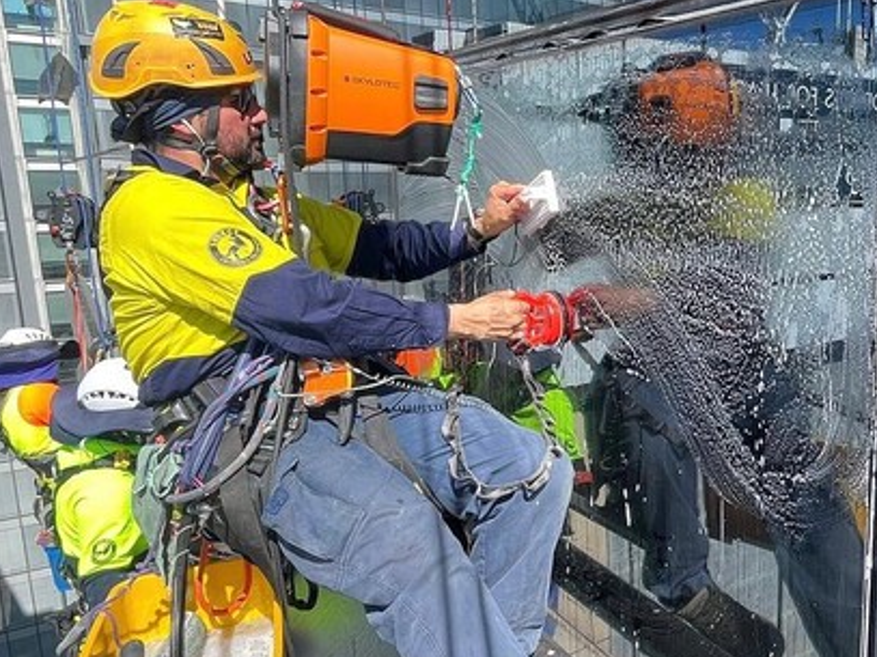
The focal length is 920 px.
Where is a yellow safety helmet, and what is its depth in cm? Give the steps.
Position in the image: (166, 50)
Opposite edges: (91, 48), (251, 52)
Size in the image = sqrt((251 - 91)**2 + (52 - 48)**2) = 160 px
True size ~ 24.8 cm
Depth = focal length * true size / size in the image = 920 * 24.8 / 160 = 142.6 cm
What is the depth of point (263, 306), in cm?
124.1
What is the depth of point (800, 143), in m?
1.263
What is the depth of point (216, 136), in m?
1.466
